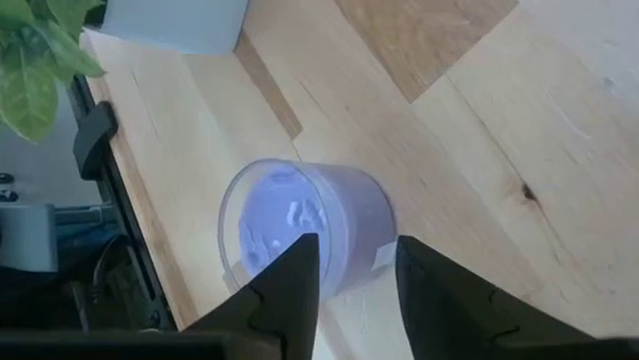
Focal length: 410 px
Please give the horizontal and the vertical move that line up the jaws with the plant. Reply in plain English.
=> Go 8.6 cm to the left and 6.2 cm up.
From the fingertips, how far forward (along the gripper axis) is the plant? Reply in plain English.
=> 1.1 cm forward.
